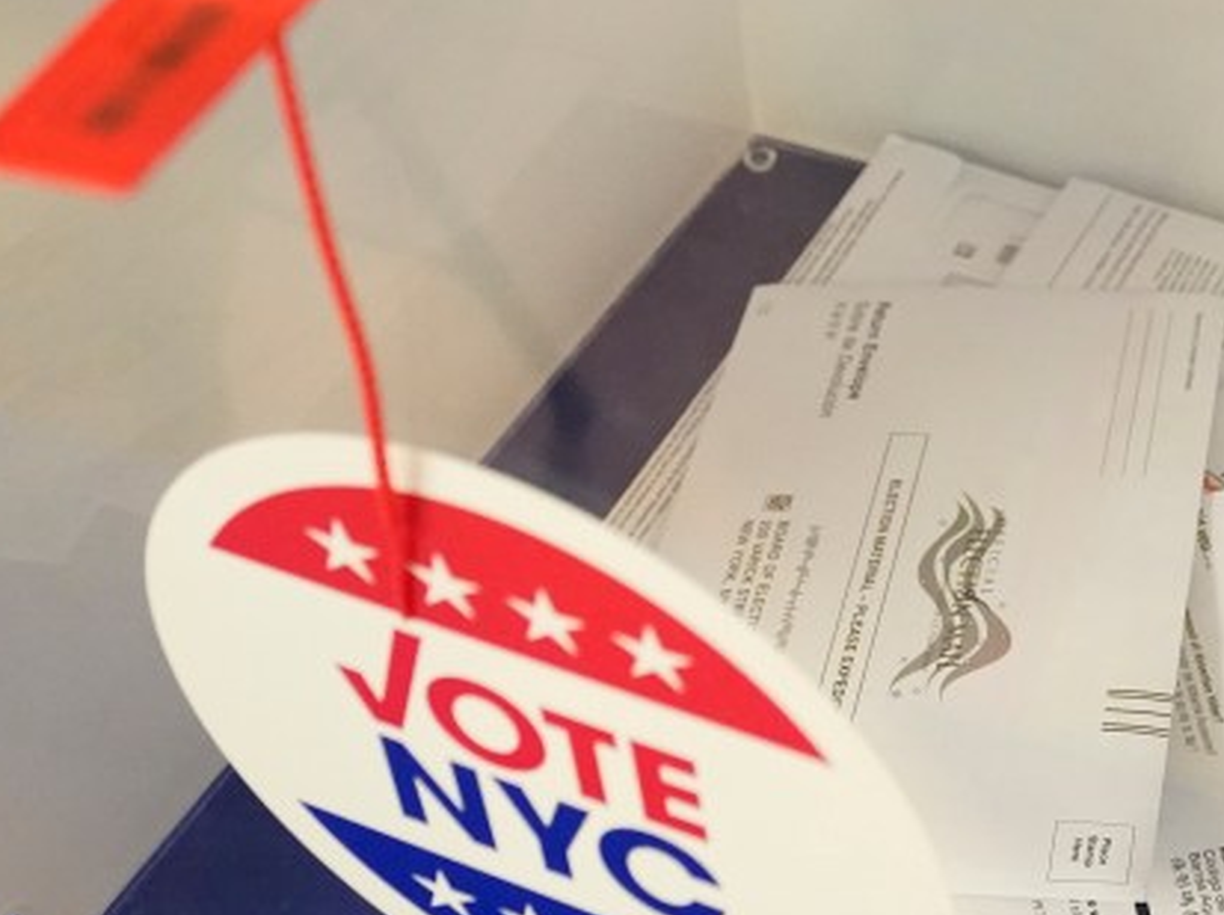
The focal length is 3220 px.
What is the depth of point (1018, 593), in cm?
71.0
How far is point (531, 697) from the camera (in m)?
0.610
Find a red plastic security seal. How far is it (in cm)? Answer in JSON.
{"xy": [170, 13], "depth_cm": 52.3}
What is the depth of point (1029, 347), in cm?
78.8
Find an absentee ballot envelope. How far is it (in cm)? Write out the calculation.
Position in the image: (973, 546)
Opposite edges: (872, 291), (1106, 892)
Apparent span = √((1106 - 872)² + (892 - 291)²) = 645 px
True span ≈ 14.4 cm
Depth = focal length · true span / apparent span = 3220 · 14.4 / 645 = 71.9 cm
